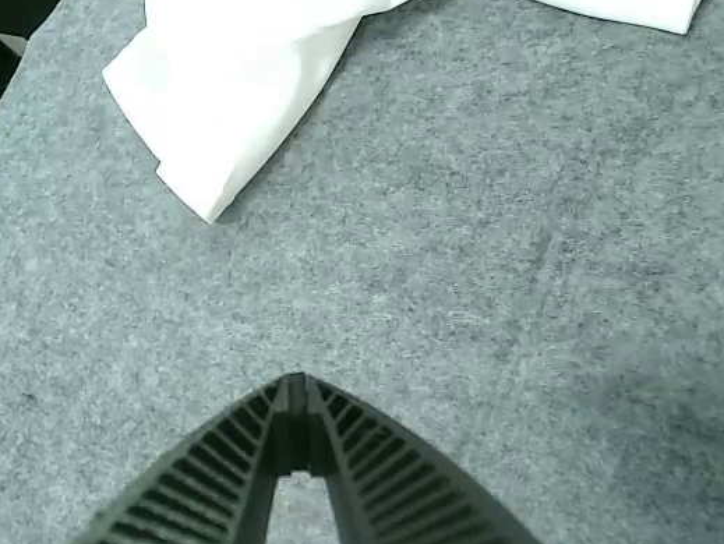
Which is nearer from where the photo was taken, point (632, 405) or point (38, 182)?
point (632, 405)

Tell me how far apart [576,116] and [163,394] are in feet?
0.76

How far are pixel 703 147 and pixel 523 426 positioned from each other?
13.5cm

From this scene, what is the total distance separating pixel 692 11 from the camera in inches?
11.02

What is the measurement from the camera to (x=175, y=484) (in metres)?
0.10

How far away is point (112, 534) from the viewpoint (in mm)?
87

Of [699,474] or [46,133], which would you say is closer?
[699,474]

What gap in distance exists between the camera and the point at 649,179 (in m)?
0.26

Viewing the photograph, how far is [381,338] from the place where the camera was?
27.7cm

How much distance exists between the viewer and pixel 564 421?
0.24 meters

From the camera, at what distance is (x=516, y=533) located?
0.09 m

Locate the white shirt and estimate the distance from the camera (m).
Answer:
[317,32], 0.310 m

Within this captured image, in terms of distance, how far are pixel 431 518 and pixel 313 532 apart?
0.18 metres

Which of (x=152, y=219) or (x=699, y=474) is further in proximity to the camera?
(x=152, y=219)

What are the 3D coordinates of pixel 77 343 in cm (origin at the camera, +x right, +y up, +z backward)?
(-15.1, -3.8, -32.9)

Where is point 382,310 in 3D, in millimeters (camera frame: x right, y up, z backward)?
(9, -17, -281)

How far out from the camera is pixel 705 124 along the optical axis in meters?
0.27

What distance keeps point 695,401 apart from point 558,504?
0.06 meters
